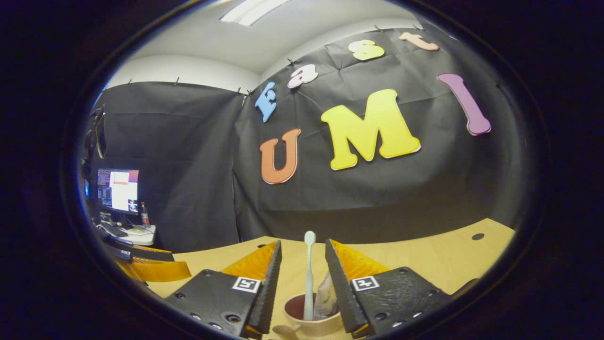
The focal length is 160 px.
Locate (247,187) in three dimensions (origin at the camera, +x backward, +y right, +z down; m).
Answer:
(-0.996, -0.386, 0.098)

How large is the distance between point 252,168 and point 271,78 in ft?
3.08

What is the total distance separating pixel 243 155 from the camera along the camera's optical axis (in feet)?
3.58

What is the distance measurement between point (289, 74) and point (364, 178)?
1042 millimetres

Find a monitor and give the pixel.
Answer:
(118, 191)

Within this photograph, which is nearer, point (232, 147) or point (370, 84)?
point (370, 84)

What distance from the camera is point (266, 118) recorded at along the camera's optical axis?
1.01m

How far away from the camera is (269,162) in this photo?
891 millimetres

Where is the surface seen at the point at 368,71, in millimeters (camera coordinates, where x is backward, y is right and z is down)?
(-530, 323, -591)

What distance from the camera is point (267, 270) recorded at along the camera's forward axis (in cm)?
8.8

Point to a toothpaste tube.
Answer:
[325,297]

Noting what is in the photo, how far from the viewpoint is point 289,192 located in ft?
2.41

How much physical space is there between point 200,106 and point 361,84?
4.211ft

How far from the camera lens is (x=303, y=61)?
84.6 centimetres

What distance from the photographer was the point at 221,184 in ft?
3.40

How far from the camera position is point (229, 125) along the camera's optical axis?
1.19m

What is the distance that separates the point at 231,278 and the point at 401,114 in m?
0.63

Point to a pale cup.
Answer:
(317, 326)

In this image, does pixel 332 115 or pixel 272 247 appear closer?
pixel 272 247

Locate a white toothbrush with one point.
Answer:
(309, 274)

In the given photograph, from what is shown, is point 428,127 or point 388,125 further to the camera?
point 388,125
